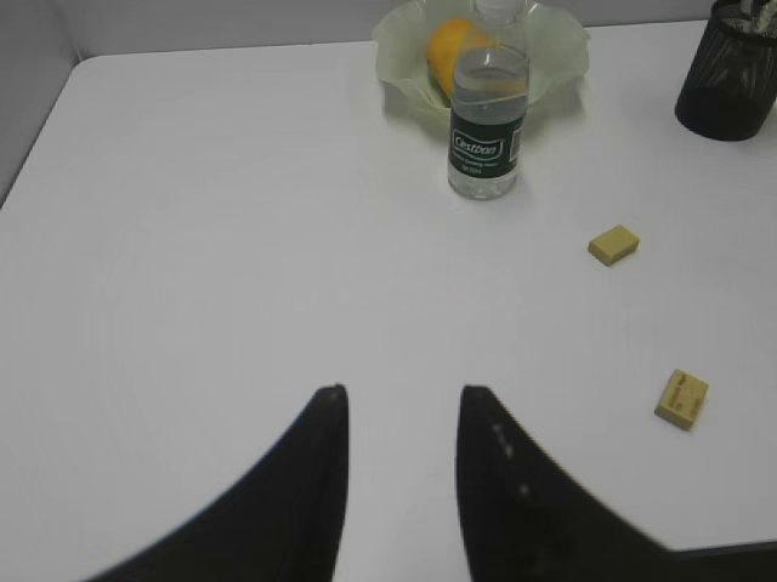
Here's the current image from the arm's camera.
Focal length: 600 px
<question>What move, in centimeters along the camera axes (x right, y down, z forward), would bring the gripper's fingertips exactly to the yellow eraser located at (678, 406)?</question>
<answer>(17.2, 5.1, 24.2)</answer>
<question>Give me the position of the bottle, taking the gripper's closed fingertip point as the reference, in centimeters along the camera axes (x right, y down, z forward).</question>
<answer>(7.2, -15.5, 31.7)</answer>
